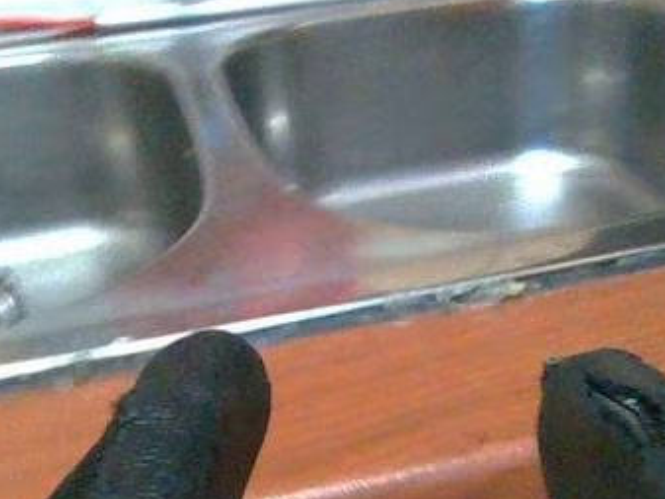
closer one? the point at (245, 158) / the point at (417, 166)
point at (245, 158)
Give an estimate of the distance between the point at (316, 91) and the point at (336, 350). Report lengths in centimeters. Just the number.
41.8
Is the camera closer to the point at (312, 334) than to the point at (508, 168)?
Yes
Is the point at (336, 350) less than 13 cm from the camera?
No
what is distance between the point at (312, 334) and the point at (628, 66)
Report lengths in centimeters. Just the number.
48.7
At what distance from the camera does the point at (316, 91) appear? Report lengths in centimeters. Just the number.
61.2
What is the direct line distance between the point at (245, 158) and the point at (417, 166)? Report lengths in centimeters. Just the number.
31.4
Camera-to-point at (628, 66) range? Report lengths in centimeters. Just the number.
62.3
